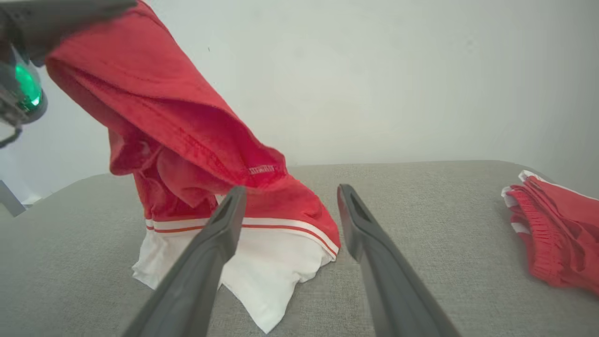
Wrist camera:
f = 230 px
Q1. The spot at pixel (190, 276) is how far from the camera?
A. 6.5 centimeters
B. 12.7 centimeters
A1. A

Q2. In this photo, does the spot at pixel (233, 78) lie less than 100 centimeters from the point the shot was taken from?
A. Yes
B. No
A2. A

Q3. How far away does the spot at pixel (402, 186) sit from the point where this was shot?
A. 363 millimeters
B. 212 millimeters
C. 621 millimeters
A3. A

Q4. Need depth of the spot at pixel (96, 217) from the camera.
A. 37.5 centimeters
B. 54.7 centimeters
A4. A

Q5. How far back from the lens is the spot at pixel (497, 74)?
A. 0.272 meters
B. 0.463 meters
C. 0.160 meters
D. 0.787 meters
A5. B

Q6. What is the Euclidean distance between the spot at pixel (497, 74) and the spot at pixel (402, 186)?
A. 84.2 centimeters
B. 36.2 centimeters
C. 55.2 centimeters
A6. B

